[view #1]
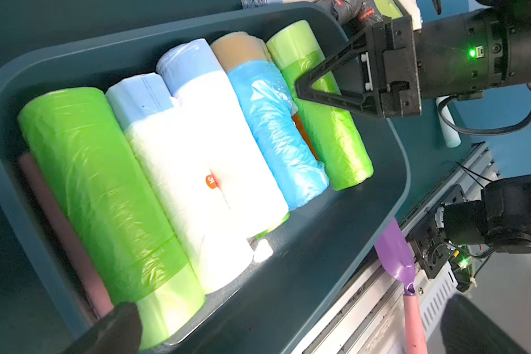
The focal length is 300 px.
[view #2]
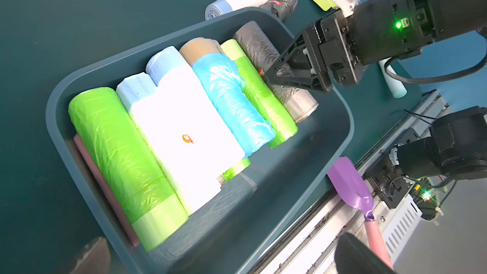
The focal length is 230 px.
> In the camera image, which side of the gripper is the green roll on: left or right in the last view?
left
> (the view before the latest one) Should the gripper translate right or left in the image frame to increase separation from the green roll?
right
